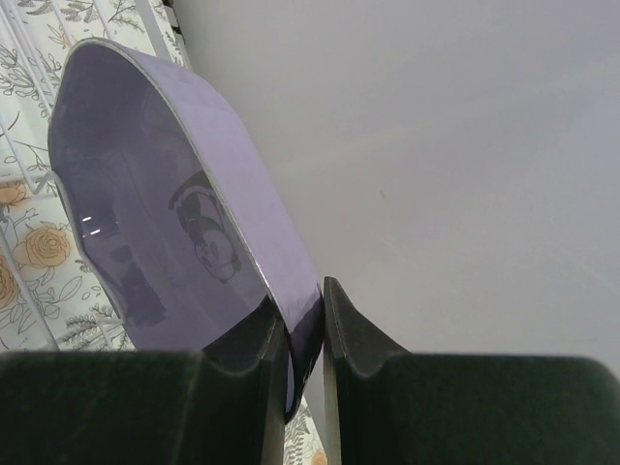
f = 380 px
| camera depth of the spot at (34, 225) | 0.24 m |
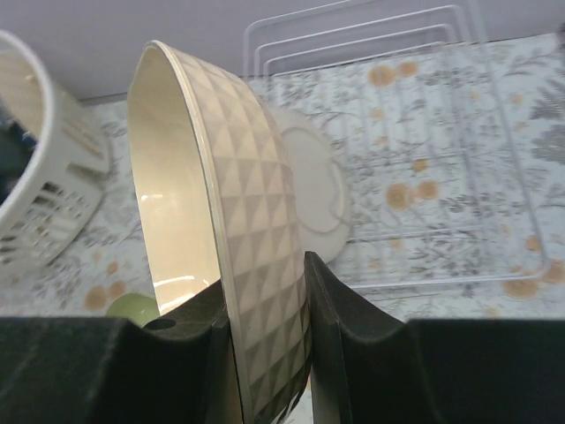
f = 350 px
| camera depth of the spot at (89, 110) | 0.67 m |
